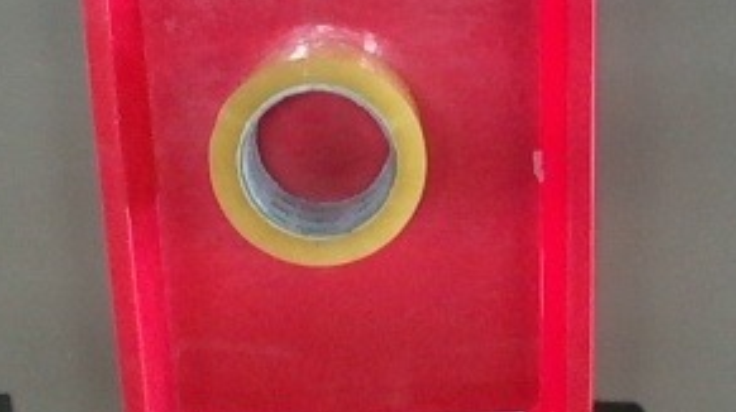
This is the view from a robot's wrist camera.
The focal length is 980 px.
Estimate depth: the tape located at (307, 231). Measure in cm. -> In this image, the depth of the tape located at (307, 231) is roughly 52.5 centimeters.
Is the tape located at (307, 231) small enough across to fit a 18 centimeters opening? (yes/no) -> yes
